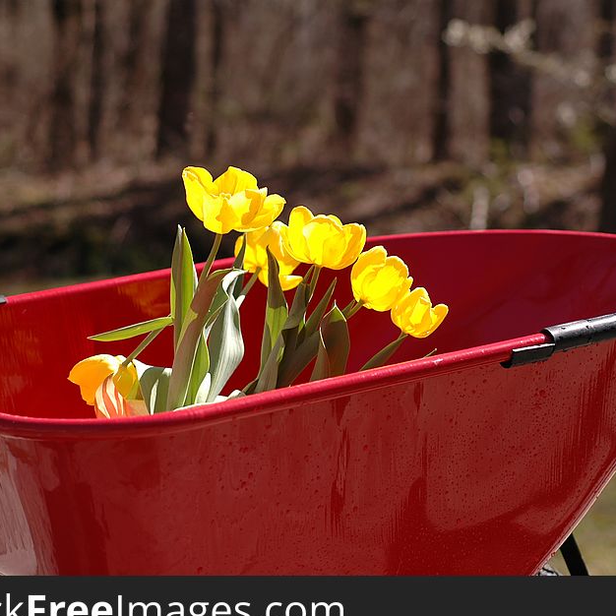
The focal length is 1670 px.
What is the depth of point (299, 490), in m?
1.076
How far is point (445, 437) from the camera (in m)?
1.125
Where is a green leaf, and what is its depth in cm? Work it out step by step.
Pixel: (194, 334)
Opposite edges: (169, 408), (220, 269)
Size in the image = sqrt((220 - 169)^2 + (408 - 269)^2) = 148 px
Physical size: about 10.6 cm
Depth = focal length * physical size / size in the image = 1670 * 10.6 / 148 = 119.6 cm
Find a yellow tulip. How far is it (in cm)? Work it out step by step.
Pixel: (229, 200)
Opposite edges: (184, 187), (279, 214)
Size in the image = sqrt((279 - 184)^2 + (214 - 187)^2) = 99 px
Physical size: about 6.9 cm
Depth = focal length * physical size / size in the image = 1670 * 6.9 / 99 = 116.4 cm
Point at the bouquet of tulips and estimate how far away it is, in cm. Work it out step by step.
Pixel: (228, 291)
Opposite edges: (69, 377), (385, 250)
Size in the image = sqrt((385 - 69)^2 + (377 - 250)^2) = 341 px
Physical size: about 24.7 cm
Depth = focal length * physical size / size in the image = 1670 * 24.7 / 341 = 121.0 cm
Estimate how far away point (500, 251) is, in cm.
155.3
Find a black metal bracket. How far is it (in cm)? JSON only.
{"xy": [573, 338], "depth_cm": 112.9}
